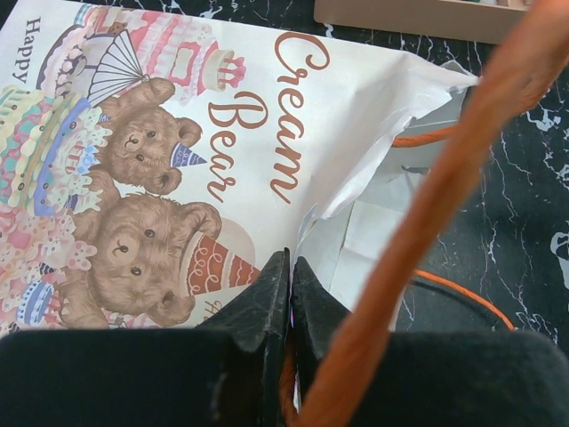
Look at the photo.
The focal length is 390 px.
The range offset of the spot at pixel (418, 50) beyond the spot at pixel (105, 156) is 15 cm.
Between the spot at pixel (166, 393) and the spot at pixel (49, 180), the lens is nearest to the spot at pixel (166, 393).
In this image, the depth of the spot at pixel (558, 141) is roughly 33 cm.
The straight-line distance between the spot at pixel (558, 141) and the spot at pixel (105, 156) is 36 cm.
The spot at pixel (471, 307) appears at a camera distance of 29 cm.
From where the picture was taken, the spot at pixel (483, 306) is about 29 cm away.
